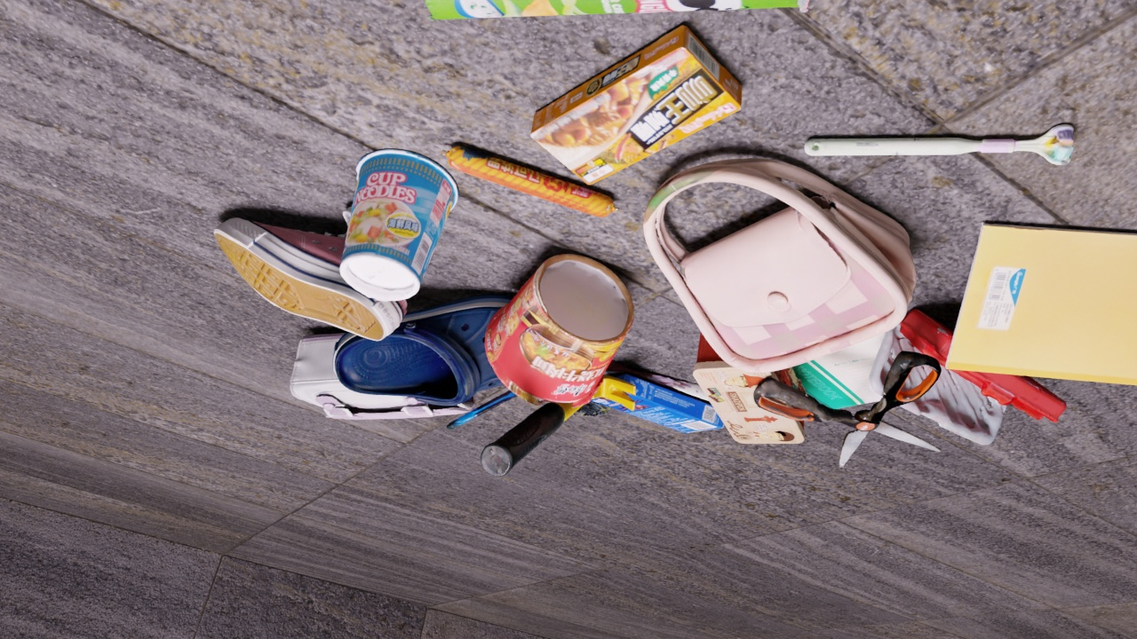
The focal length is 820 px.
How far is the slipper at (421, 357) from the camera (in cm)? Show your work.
Edges: (336, 344), (507, 302)
Real span across the line of sight ≈ 19.4 cm
Apparent span = sqrt((507 - 336)^2 + (344 - 302)^2) = 176 px
Depth = focal length * real span / apparent span = 820 * 19.4 / 176 = 90.4 cm
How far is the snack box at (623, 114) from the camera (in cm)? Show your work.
Edges: (555, 158), (718, 61)
Real span across the line of sight ≈ 14.7 cm
Apparent span = sqrt((718 - 555)^2 + (158 - 61)^2) = 190 px
Depth = focal length * real span / apparent span = 820 * 14.7 / 190 = 63.4 cm
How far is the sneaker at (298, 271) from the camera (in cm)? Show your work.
Edges: (216, 241), (406, 304)
Real span across the line of sight ≈ 20.4 cm
Apparent span = sqrt((406 - 216)^2 + (304 - 241)^2) = 200 px
Depth = focal length * real span / apparent span = 820 * 20.4 / 200 = 83.6 cm
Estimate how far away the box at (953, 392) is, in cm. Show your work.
Edges: (899, 326), (1056, 420)
Real span across the line of sight ≈ 19.2 cm
Apparent span = sqrt((1056 - 899)^2 + (420 - 326)^2) = 183 px
Depth = focal length * real span / apparent span = 820 * 19.2 / 183 = 86.0 cm
